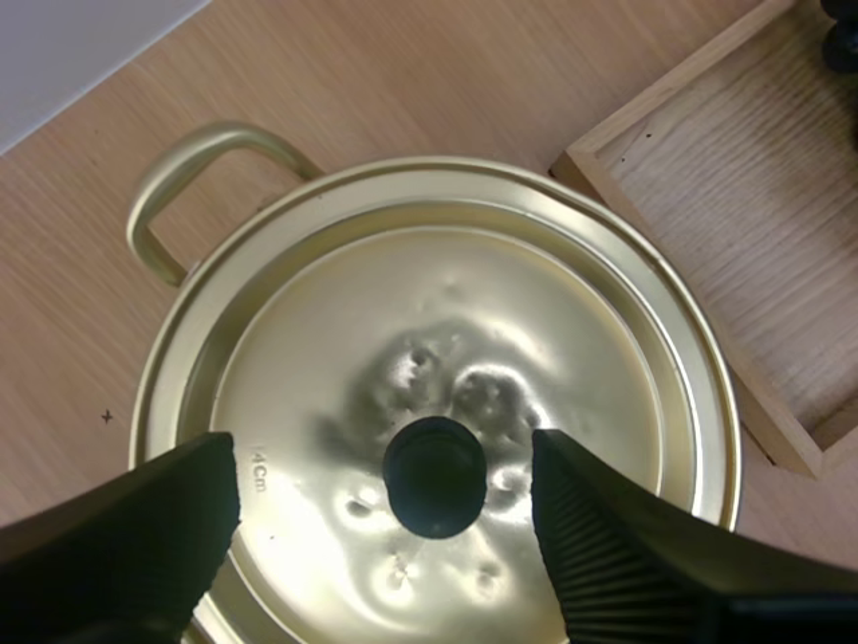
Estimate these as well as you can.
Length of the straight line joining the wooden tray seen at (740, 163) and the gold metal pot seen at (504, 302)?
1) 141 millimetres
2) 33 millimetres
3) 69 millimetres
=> 1
